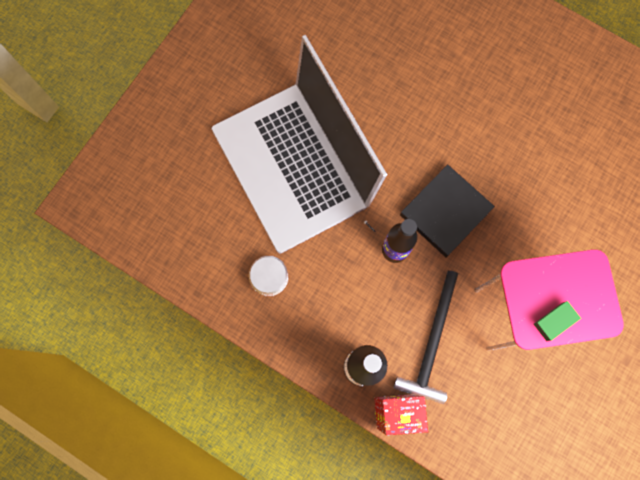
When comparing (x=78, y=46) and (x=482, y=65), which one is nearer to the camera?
(x=482, y=65)

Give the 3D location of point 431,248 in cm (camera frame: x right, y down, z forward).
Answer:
(25.0, 1.9, 152.0)

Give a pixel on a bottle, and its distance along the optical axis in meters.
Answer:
(400,241), 1.350 meters

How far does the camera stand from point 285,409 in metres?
2.20

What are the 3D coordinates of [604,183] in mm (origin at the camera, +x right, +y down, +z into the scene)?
(653, -130, 1554)

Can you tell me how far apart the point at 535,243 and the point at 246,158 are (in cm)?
68.2

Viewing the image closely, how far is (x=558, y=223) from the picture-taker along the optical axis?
1.53 metres

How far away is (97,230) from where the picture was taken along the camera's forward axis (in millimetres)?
1524

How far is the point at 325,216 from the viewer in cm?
152.2

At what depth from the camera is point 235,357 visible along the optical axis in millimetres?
2235

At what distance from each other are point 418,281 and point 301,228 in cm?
28.6

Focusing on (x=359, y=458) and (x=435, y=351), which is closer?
(x=435, y=351)

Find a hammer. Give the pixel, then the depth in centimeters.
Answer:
(431,348), 144.9 centimeters

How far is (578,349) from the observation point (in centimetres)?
147.6

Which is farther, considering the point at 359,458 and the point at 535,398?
the point at 359,458

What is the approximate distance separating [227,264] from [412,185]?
1.499 feet

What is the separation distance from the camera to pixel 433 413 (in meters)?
1.45

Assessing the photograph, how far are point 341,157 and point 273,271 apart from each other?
0.30m

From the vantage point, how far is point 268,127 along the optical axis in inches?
61.56
